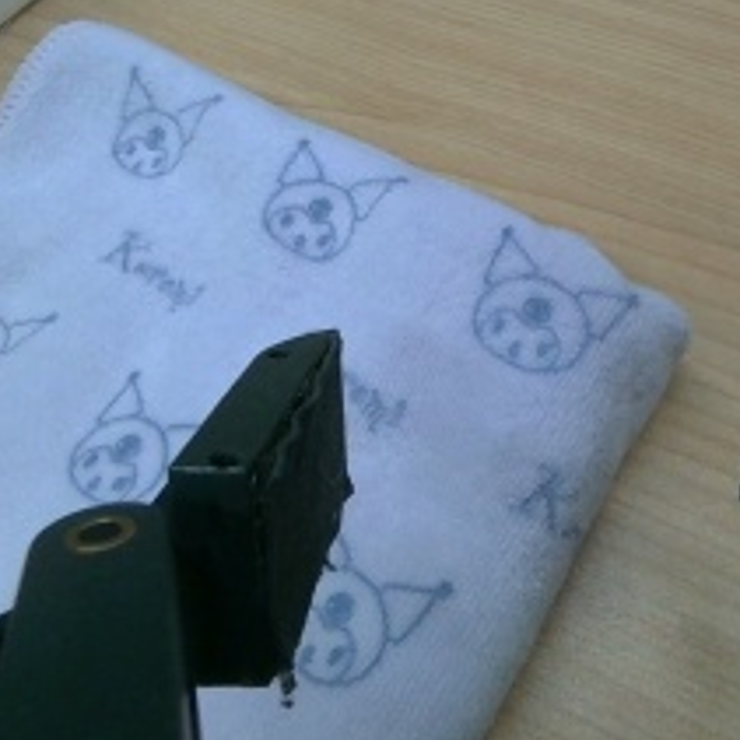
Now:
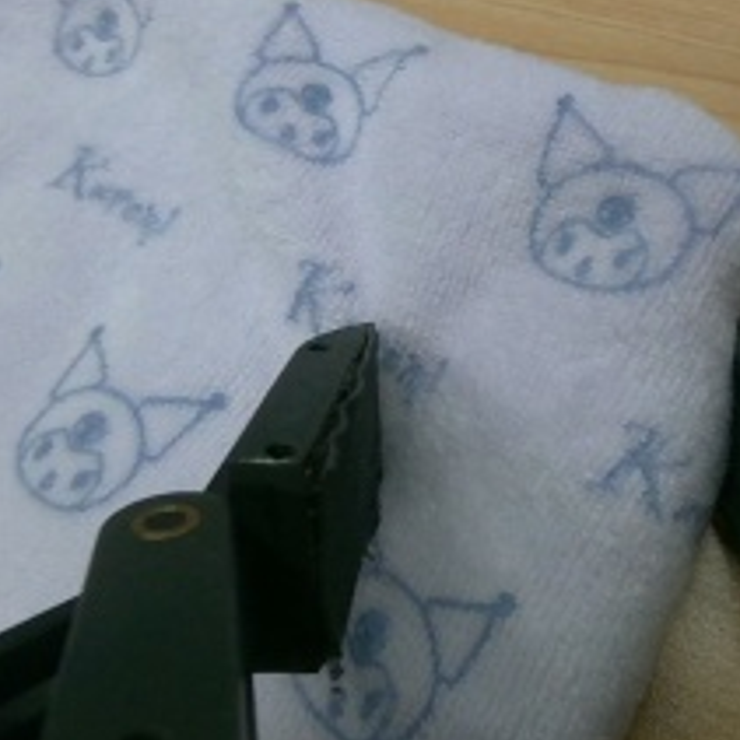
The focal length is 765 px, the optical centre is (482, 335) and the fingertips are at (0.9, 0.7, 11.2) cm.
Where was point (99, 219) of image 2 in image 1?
[140, 289]
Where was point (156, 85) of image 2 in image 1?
[192, 190]
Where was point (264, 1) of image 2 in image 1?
[285, 139]
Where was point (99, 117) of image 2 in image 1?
[145, 210]
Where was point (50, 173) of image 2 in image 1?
[103, 250]
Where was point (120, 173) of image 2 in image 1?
[159, 255]
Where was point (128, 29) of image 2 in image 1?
[172, 144]
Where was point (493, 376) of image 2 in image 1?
[446, 422]
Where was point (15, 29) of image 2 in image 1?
[84, 135]
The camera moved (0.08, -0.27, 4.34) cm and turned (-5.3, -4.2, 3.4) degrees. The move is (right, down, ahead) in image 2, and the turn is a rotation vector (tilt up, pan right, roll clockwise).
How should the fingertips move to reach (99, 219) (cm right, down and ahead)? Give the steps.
Match in image 1: (140, 289)
Lens distortion: small
With the camera's turn undone = (140, 289) rotated by (5.3, 4.2, -3.4) degrees = (199, 238)
Disparity in x = 199 − 99 = 100 px
Pixels from centre = 199 − 482 = -283 px
Depth = (focal length × move right − pixels from centre × move ahead) / disparity = (765 × 0.08 − (-283) × 4.34) / 100 = (61.2 − (-1228.22)) / 100 = 1289.42 / 100 = 12.9 cm
Right of the camera = (x − centre x) × depth / focal length = (99 − 482) × 12.9 / 765 = -6.5 cm
Down from the camera = (y − centre y) × depth / focal length = (219 − 335) × 12.9 / 765 = -2.0 cm
From the fingertips = (right, down, depth) − fingertips = (-6.5, -2.0, 12.9) − (0.9, 0.7, 11.2) = (-7.4, -2.7, 1.7) cm
Is that point where the fingertips would close? no
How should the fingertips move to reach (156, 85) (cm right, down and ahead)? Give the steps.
Match in image 1: (192, 190)
Lens distortion: small
With the camera's turn undone = (192, 190) rotated by (5.3, 4.2, -3.4) degrees = (239, 136)
Disparity in x = 239 − 156 = 83 px
Pixels from centre = 239 − 482 = -243 px
Depth = (focal length × move right − pixels from centre × move ahead) / disparity = (765 × 0.08 − (-243) × 4.34) / 83 = (61.2 − (-1054.62)) / 83 = 1115.82 / 83 = 13.4 cm
Right of the camera = (x − centre x) × depth / focal length = (156 − 482) × 13.4 / 765 = -5.7 cm
Down from the camera = (y − centre y) × depth / focal length = (85 − 335) × 13.4 / 765 = -4.4 cm
From the fingertips = (right, down, depth) − fingertips = (-5.7, -4.4, 13.4) − (0.9, 0.7, 11.2) = (-6.6, -5.1, 2.2) cm
Is that point where the fingertips would close? no
